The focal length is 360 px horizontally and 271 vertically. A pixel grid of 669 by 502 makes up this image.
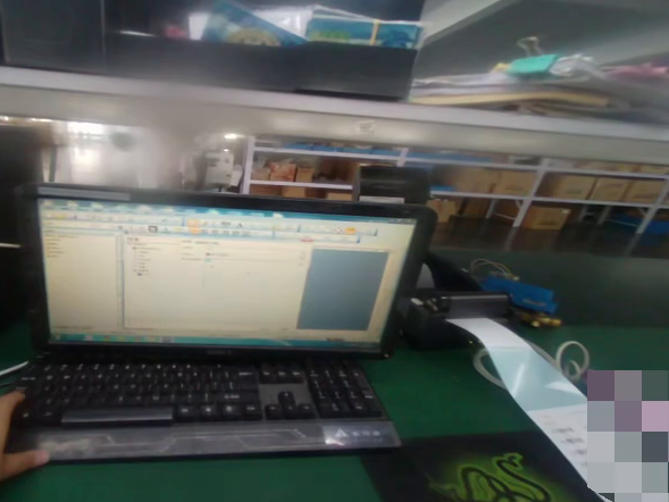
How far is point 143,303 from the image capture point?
39.1 cm

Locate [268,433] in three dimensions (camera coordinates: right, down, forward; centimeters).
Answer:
(-7.4, 25.9, 40.2)

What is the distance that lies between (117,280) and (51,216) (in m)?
0.116

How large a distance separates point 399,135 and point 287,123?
11.9 cm

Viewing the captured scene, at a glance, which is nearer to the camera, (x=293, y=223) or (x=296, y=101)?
(x=296, y=101)

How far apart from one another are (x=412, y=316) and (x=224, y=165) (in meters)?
0.730

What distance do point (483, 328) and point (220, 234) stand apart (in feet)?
1.577

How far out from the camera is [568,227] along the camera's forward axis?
7387 millimetres

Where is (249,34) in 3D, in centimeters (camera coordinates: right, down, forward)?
(-6.7, -23.3, 26.7)

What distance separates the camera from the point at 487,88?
0.355 m

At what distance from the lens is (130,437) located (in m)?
0.353

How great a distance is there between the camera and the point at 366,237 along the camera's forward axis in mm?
430

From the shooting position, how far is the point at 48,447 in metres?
0.320

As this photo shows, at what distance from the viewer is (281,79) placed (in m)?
0.299

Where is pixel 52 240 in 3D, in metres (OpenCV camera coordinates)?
(-0.298, -0.013, 0.326)

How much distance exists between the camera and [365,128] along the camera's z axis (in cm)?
36.4

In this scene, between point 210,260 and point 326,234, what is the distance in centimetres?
13.8

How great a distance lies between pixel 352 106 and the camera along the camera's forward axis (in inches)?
13.32

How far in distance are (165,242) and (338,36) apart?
29.9 cm
